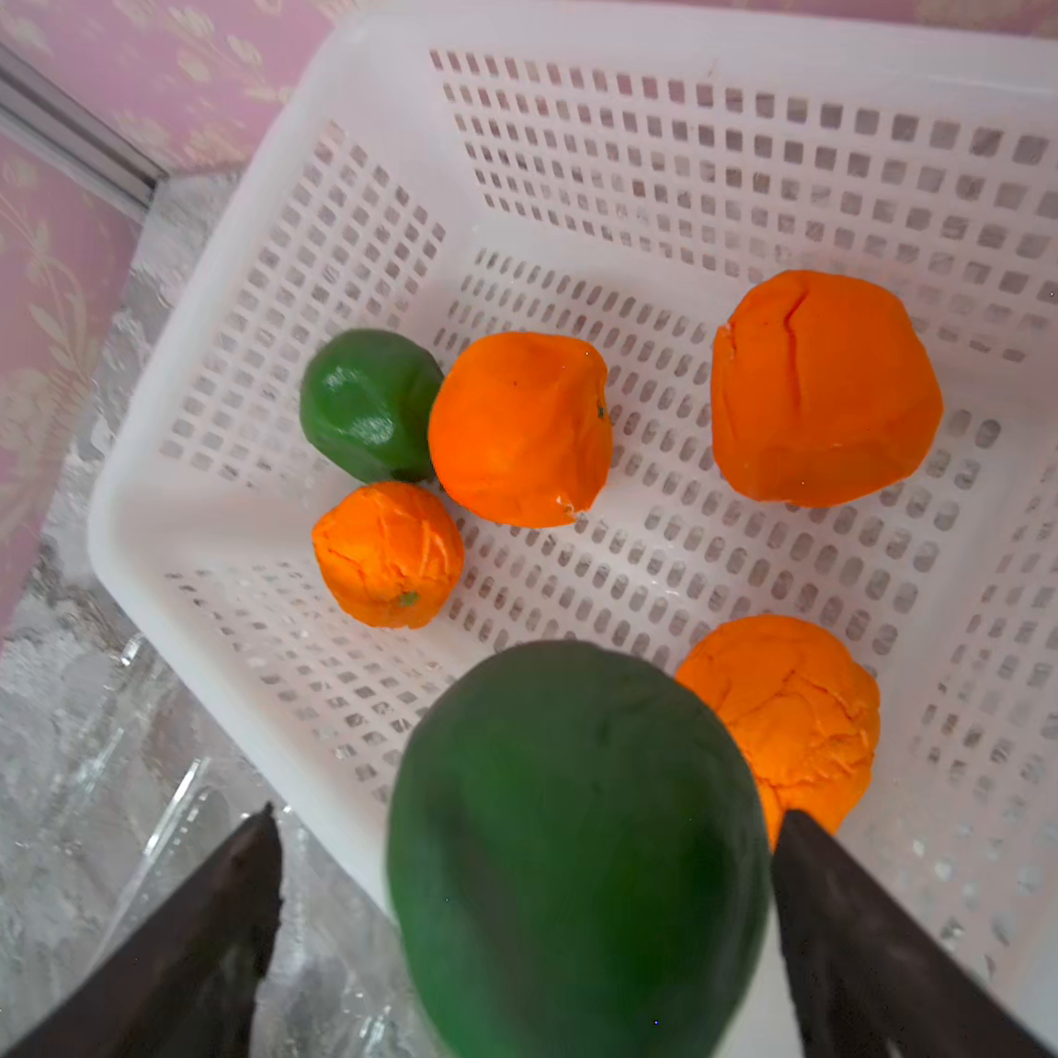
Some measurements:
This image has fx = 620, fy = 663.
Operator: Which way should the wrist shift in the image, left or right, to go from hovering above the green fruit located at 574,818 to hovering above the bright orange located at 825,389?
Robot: right
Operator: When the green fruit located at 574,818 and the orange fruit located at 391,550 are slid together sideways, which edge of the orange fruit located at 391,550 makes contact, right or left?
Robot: right
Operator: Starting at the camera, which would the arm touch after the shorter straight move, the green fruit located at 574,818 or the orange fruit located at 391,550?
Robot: the green fruit
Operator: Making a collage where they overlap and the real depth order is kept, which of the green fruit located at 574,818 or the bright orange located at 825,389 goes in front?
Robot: the green fruit
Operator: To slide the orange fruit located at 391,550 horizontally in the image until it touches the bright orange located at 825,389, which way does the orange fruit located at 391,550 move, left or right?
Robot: right
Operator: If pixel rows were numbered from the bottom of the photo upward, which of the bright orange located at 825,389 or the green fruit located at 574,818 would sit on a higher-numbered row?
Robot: the bright orange
